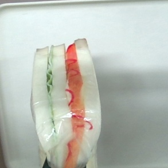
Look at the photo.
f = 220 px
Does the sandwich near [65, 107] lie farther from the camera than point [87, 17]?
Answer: no
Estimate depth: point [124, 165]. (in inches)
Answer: The camera is 14.0 inches from point [124, 165].
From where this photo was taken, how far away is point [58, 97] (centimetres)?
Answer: Its depth is about 14.0 centimetres.
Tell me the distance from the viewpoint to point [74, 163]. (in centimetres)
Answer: Estimated at 12.2 centimetres.
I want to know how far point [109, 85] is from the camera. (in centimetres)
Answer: It's roughly 32.5 centimetres from the lens.
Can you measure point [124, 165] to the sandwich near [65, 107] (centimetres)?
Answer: The distance is about 25.9 centimetres.
